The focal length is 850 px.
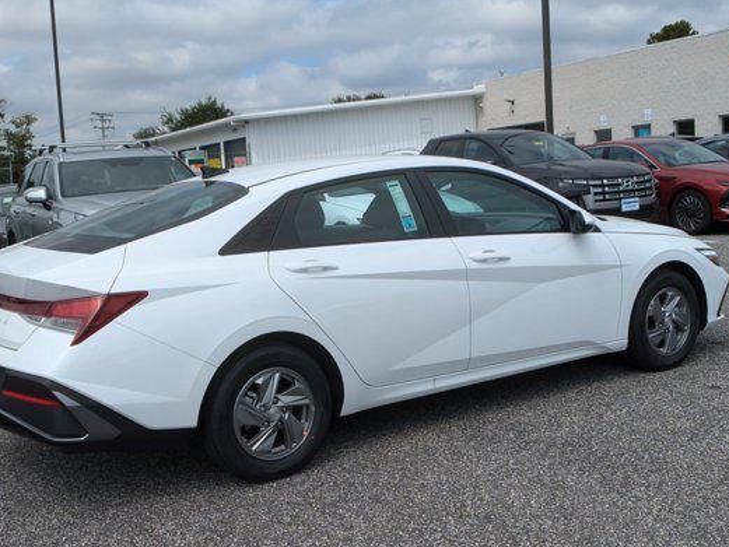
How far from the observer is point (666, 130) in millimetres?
29280

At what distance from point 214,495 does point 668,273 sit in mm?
3173

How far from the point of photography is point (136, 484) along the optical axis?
400cm

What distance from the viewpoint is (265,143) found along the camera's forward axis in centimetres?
3099

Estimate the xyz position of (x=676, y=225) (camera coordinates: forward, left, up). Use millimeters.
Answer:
(13082, -4770, 727)

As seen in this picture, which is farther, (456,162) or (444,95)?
(444,95)

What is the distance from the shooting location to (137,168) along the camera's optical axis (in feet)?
32.9

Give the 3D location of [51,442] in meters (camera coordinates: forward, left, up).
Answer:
(3.50, 1.30, -0.70)

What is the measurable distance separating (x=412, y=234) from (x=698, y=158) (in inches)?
420

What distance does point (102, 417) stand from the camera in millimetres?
3473

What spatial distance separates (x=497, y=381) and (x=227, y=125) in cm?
2800

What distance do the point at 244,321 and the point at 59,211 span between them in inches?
235

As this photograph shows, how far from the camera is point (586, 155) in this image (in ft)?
40.8

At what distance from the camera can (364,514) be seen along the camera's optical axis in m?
3.55

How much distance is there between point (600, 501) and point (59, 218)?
6.92 metres

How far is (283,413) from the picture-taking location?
12.8 feet

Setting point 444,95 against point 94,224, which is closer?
point 94,224

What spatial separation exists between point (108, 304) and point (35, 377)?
415 mm

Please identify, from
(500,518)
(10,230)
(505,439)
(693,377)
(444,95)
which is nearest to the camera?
(500,518)

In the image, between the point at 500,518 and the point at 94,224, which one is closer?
the point at 500,518

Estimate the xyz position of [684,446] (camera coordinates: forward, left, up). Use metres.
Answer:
(4.08, -1.53, -0.83)

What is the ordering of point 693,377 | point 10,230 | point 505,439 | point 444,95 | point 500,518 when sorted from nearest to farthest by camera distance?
point 500,518 → point 505,439 → point 693,377 → point 10,230 → point 444,95

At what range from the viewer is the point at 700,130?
28073 millimetres
